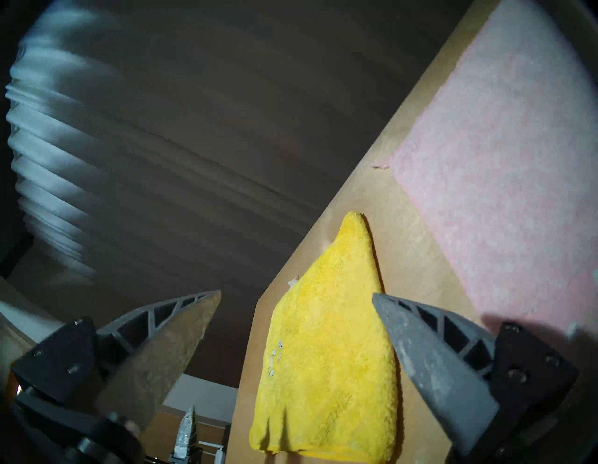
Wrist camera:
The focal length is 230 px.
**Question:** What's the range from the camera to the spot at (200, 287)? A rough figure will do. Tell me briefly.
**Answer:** About 172 cm from the camera.

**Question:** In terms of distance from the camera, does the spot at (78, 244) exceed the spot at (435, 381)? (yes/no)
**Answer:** Yes

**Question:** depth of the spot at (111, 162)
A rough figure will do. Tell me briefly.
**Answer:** Estimated at 109 cm.

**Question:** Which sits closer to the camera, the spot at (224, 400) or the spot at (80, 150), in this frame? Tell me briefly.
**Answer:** The spot at (80, 150) is nearer the lens.

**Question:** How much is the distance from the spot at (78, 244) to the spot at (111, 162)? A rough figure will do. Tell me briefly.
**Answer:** Roughly 104 cm in a straight line.

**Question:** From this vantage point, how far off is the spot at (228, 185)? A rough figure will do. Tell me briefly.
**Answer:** Close to 113 cm.

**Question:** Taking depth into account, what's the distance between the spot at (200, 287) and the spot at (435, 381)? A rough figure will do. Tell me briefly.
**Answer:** Best guess: 187 cm.

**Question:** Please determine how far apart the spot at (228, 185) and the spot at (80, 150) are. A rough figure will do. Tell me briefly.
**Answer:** About 90 cm.

